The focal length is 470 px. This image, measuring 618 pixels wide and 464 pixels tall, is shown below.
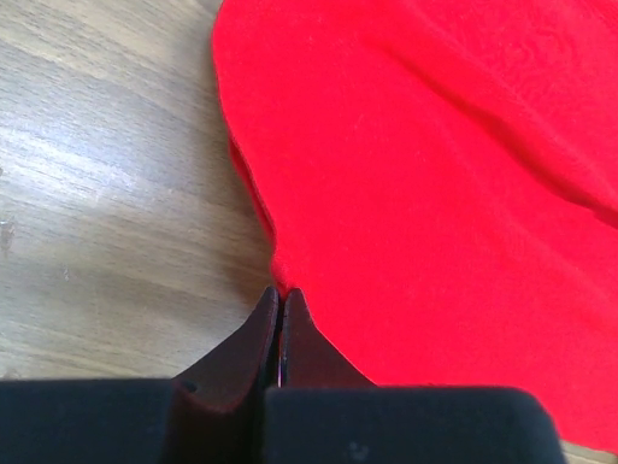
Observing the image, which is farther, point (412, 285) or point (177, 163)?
point (412, 285)

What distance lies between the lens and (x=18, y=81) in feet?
0.603

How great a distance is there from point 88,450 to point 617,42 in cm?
37.4

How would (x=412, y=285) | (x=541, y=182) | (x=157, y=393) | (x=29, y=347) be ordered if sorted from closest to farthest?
(x=157, y=393) < (x=29, y=347) < (x=412, y=285) < (x=541, y=182)

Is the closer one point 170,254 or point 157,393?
point 157,393

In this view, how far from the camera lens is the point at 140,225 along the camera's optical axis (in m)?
0.204

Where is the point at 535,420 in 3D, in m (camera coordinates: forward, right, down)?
(0.032, 0.016, 0.013)

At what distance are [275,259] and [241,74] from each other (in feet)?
0.283

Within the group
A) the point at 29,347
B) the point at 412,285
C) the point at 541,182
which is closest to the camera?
the point at 29,347

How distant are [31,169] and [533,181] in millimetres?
261

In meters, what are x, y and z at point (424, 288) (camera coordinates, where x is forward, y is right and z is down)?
(0.253, 0.062, 0.030)

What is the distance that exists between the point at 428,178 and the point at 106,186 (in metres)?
0.158

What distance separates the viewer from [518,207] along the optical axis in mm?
276

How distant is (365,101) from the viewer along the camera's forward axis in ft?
0.777

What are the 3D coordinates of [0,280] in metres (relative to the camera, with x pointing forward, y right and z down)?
(0.183, -0.122, 0.019)

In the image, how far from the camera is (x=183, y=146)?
210 mm

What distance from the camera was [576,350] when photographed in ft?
0.974

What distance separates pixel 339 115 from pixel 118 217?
0.113 m

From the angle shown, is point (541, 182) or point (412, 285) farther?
point (541, 182)

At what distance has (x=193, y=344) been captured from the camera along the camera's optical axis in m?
0.214

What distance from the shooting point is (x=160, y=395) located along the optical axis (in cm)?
3.5

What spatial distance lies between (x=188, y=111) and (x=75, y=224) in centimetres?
6.9

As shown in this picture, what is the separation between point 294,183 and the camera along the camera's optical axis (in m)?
0.225
